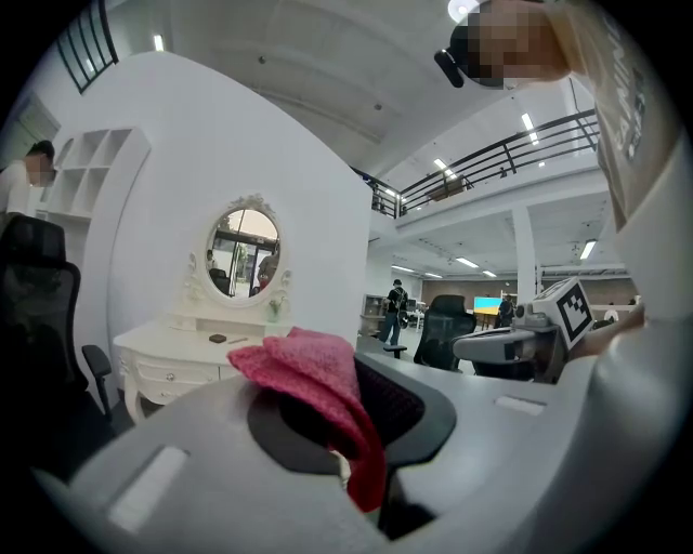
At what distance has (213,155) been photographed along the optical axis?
2.648 ft

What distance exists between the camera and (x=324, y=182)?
1.221 m

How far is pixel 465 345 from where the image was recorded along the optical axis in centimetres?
16.4

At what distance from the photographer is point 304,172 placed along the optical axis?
1.138 metres

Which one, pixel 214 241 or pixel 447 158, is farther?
pixel 447 158

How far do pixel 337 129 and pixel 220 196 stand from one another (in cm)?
509.9

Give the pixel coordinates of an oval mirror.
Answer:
(246,252)

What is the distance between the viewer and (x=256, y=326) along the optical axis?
2.753ft

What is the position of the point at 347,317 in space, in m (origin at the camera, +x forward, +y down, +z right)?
(1.293, 0.359, 0.010)

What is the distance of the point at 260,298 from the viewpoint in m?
0.954

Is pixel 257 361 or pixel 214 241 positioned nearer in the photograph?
pixel 257 361

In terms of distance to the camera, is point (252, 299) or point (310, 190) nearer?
point (252, 299)

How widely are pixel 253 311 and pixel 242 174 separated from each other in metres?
0.928

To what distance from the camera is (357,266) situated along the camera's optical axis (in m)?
1.362

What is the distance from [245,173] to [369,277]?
14.295ft

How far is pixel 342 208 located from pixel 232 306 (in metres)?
1.091

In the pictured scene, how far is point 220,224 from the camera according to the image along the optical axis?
2.857 ft

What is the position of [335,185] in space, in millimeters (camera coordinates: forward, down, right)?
(1270, -739, -89)
